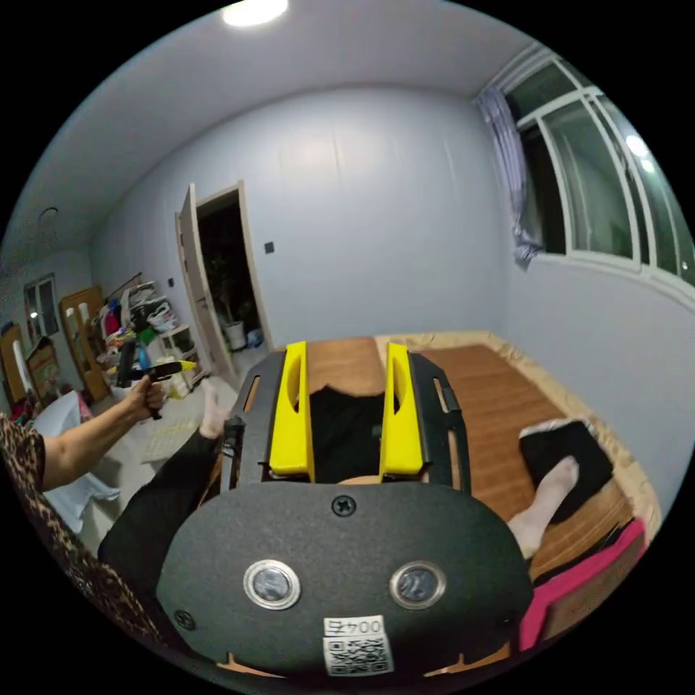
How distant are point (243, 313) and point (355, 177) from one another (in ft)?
9.712

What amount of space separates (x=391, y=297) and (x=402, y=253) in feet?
1.619

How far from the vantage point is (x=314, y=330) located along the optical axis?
2.364 metres

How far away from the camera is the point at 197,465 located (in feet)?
1.823

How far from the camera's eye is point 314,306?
2240 millimetres

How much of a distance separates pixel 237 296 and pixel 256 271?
1531mm

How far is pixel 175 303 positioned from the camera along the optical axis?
2.265 meters

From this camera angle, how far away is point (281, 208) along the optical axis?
1.791 meters

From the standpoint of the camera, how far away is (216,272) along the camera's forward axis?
2822 millimetres

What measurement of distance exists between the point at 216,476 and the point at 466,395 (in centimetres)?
112.4

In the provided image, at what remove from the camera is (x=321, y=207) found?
5.830 ft

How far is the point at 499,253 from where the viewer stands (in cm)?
178.2

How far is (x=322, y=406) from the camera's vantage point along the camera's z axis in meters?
0.905

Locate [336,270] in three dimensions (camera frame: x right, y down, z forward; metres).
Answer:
(-0.142, -0.885, 2.053)

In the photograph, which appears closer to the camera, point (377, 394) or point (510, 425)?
point (510, 425)

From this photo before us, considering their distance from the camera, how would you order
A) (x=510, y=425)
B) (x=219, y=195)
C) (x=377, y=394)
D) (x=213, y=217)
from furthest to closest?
1. (x=213, y=217)
2. (x=219, y=195)
3. (x=377, y=394)
4. (x=510, y=425)

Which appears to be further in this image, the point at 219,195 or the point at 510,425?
the point at 219,195

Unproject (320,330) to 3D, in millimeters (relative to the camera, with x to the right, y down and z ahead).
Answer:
(-346, -269, 2359)

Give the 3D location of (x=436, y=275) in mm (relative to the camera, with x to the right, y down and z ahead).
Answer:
(947, -847, 1994)

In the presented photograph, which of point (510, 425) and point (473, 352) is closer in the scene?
point (510, 425)

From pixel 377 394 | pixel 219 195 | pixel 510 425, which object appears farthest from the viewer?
pixel 219 195

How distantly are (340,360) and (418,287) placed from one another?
4.368 ft

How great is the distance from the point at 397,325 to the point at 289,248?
1484 mm
